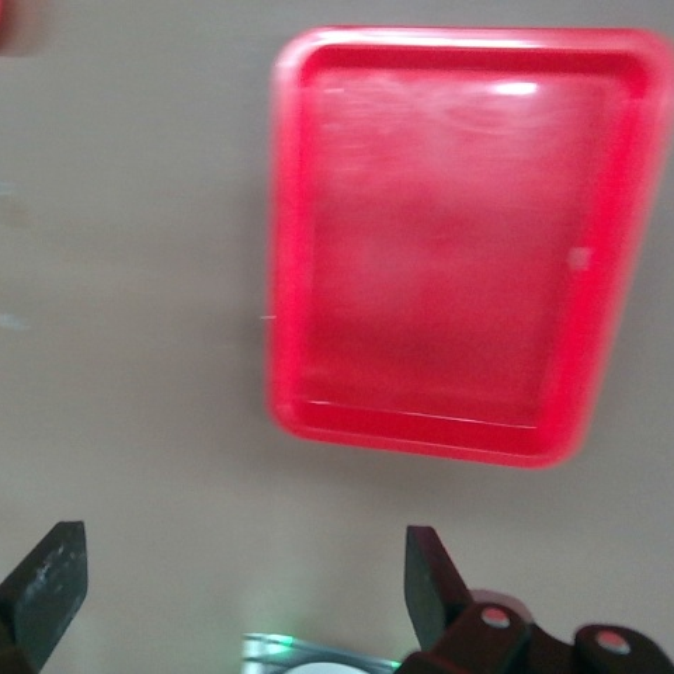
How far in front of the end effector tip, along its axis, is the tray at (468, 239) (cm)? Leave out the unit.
28.6

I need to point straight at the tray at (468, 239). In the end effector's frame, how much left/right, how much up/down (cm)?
15.9 to the right; 10.8 up

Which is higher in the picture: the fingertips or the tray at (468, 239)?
the tray at (468, 239)

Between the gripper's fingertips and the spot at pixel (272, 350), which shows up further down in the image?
the gripper's fingertips

